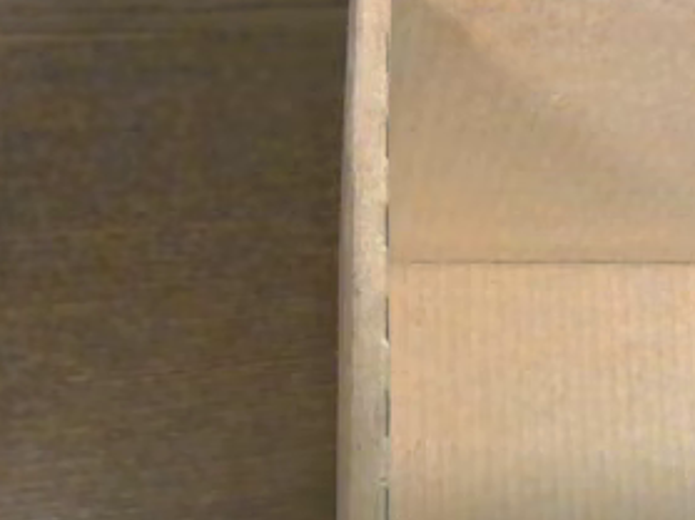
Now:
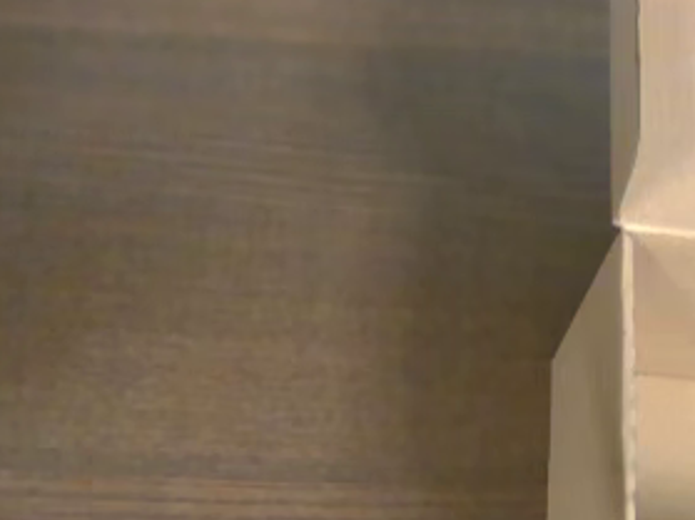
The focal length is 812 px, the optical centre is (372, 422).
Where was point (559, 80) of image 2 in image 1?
out of view
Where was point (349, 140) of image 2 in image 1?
out of view
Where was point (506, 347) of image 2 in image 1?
[263, 273]
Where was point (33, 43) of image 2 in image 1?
out of view
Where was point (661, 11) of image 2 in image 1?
out of view
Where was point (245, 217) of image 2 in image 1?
out of view
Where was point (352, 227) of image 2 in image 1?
out of view
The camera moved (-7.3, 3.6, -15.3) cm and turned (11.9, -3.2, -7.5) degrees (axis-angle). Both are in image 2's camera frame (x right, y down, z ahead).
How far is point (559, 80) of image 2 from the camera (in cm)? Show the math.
Match in image 1: out of view, so can't triangulate
Depth by eye ≈ 41.3 cm
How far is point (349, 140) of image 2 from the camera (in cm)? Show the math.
Match in image 1: out of view, so can't triangulate
Depth by eye ≈ 39.8 cm
